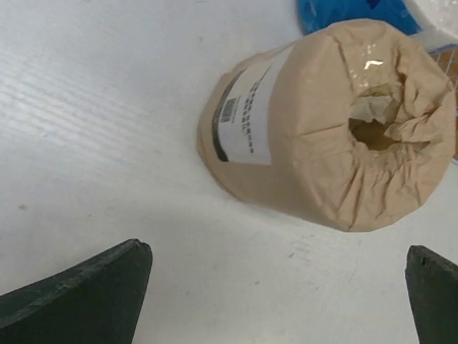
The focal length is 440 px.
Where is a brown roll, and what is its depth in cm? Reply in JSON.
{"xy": [348, 84], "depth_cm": 20.8}
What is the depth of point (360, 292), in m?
0.378
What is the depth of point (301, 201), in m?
0.219
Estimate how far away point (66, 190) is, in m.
0.257
